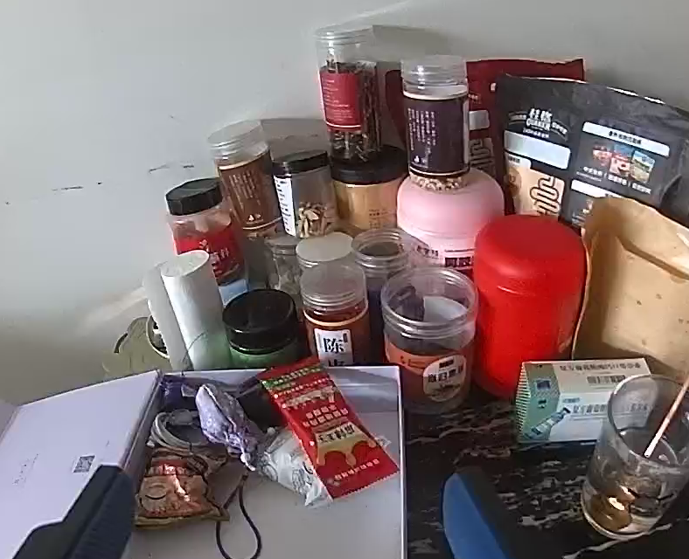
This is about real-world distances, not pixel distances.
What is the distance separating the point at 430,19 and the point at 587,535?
525 millimetres

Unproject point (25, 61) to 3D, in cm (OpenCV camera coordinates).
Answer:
(-33.7, -24.7, 47.5)

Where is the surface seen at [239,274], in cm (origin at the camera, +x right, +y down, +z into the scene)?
(-11.7, -0.6, 59.3)

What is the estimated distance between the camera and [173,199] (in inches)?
21.42

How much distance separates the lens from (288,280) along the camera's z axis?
594 millimetres

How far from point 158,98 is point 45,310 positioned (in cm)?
32.5

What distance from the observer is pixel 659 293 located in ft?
1.279

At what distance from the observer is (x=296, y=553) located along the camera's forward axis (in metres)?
0.380

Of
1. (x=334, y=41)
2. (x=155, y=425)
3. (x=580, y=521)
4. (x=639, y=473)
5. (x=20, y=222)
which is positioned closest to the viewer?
(x=639, y=473)

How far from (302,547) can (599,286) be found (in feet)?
1.109

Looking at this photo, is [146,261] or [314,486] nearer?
[314,486]

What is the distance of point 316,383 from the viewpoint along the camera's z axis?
17.78 inches

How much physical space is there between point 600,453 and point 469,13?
1.523 feet

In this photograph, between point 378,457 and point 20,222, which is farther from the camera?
point 20,222

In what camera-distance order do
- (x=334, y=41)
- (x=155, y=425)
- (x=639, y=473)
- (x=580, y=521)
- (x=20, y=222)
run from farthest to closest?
(x=20, y=222) → (x=334, y=41) → (x=155, y=425) → (x=580, y=521) → (x=639, y=473)

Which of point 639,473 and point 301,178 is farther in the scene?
point 301,178

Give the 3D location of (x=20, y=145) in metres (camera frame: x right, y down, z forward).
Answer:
(-0.364, -0.162, 0.522)

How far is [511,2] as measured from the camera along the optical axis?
53.6 cm

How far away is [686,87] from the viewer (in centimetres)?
61.8

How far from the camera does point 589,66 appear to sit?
0.586m

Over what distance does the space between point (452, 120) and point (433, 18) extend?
0.537 ft

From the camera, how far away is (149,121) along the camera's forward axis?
1.784 feet

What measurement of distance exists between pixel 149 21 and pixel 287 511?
1.619 feet
